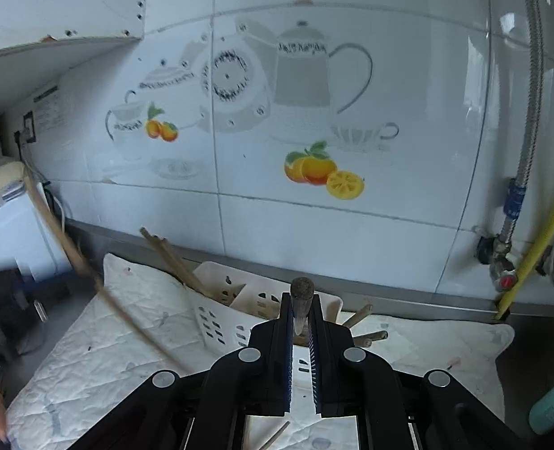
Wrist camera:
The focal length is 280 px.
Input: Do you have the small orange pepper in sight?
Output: no
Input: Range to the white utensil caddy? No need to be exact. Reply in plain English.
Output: Along the camera's viewing axis, the white utensil caddy is 12 inches out.
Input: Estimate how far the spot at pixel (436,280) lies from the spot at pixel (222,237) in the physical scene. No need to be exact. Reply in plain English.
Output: Between the spot at pixel (222,237) and the spot at pixel (436,280), the distance is 13 inches.
